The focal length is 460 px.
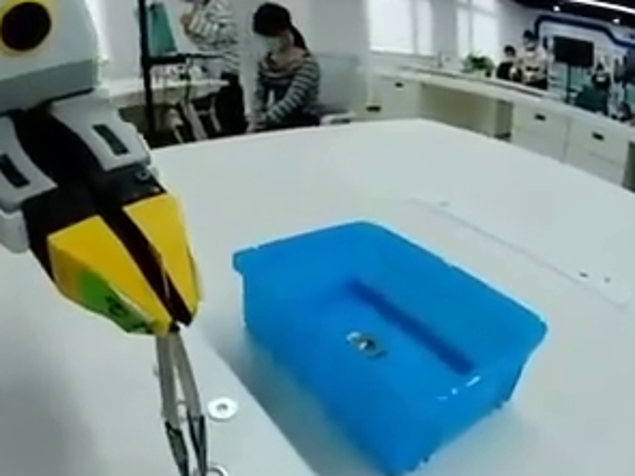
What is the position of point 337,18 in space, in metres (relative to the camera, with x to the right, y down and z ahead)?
(0.333, -2.171, 4.167)

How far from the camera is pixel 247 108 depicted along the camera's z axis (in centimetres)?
245.7

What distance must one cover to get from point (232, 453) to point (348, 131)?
848 mm

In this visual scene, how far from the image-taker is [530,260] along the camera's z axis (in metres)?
0.440

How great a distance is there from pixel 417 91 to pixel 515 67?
2.685 meters

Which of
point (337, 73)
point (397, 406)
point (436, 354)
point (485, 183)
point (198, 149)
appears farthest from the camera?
point (337, 73)

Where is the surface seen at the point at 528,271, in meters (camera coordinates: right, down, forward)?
(0.214, 0.025, 0.418)

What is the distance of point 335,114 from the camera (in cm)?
235.3

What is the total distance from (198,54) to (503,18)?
6.546 metres

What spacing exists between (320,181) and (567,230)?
34.5 cm

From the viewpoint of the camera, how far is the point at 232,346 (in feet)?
0.924

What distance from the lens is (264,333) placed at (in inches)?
10.85

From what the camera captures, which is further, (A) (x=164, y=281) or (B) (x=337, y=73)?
(B) (x=337, y=73)

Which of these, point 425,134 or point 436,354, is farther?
point 425,134

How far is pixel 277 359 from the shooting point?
0.270 m

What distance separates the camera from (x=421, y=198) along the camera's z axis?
586mm

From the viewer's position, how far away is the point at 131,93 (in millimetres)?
2010
